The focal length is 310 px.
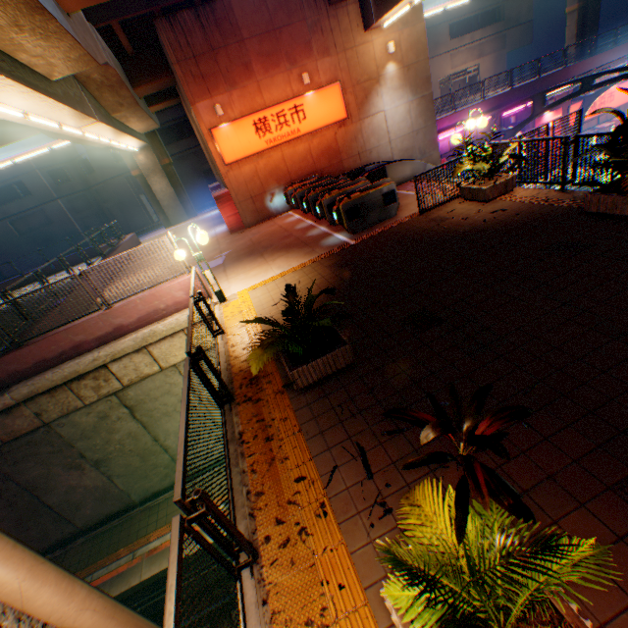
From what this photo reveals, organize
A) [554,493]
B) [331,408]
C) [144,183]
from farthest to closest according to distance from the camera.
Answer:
1. [144,183]
2. [331,408]
3. [554,493]

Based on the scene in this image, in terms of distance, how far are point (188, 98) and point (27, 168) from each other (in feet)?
97.6

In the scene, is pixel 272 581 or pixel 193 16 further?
pixel 193 16

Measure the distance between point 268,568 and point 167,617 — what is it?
1.31m

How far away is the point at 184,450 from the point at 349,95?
709 inches

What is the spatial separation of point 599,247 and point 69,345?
12.7m

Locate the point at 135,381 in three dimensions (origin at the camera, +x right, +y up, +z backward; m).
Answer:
(-5.53, -2.09, -9.75)

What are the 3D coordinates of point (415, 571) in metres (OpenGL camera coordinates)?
(0.56, -1.42, -1.73)

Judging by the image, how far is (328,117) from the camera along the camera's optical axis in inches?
620

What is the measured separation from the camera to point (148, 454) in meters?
11.0

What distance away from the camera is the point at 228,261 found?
499 inches

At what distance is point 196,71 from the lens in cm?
1359

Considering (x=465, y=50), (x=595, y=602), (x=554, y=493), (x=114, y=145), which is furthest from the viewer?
(x=465, y=50)

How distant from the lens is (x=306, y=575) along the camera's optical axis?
2904mm

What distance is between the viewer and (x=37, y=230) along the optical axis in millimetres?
34094

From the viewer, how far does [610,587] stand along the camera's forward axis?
2.26 metres

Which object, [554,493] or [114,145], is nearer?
[554,493]

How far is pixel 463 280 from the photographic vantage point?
6129mm

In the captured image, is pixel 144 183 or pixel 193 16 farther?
pixel 144 183

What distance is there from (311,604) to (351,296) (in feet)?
17.2

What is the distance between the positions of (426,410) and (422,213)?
7467mm

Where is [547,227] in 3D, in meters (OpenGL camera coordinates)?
(5.04, 1.88, -6.79)

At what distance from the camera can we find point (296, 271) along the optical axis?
30.7ft
